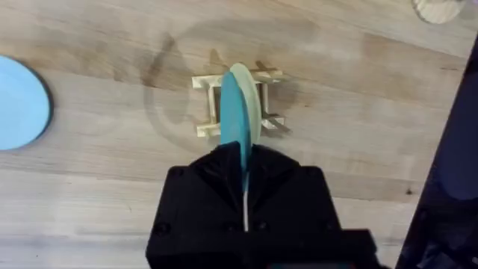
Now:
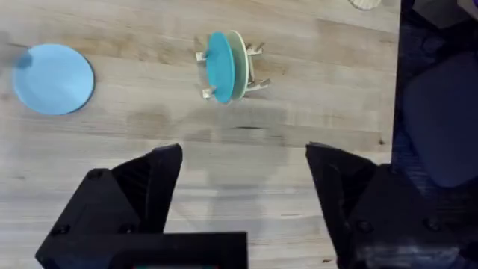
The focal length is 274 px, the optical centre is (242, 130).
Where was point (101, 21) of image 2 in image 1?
[59, 21]
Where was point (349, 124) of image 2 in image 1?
[375, 170]
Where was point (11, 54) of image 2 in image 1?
out of view
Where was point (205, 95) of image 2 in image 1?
[200, 133]
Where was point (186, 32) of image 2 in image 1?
[182, 43]
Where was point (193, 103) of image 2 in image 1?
[184, 139]
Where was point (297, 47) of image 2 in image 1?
[331, 71]
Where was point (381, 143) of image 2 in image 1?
[408, 192]
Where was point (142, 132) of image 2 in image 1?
[116, 172]
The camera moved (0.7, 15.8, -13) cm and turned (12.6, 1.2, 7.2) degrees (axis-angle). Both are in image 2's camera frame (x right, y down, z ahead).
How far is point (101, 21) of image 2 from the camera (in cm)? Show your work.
Match in image 1: (59, 21)
Lens distortion: small
Corrected for the turn = (59, 21) rotated by (-12.6, -1.2, -7.2) degrees = (52, 108)
Parallax in y = 108 - 21 = 87 px
Pixels from centre = 108 - 130 = -22 px
Depth = (focal length * move down - pixels from centre * move ahead) / parallax = (274 * 15.8 - (-22) * (-13)) / 87 = (4329.2 - 286) / 87 = 4043.2 / 87 = 46.5 cm
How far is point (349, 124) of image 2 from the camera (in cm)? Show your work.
Match in image 1: (375, 170)
Lens distortion: small
Corrected for the turn = (375, 170) rotated by (-12.6, -1.2, -7.2) degrees = (383, 216)
Parallax in y = 216 - 124 = 92 px
Pixels from centre = 216 - 130 = 86 px
Depth = (focal length * move down - pixels from centre * move ahead) / parallax = (274 * 15.8 - 86 * (-13)) / 92 = (4329.2 - (-1118)) / 92 = 5447.2 / 92 = 59.2 cm
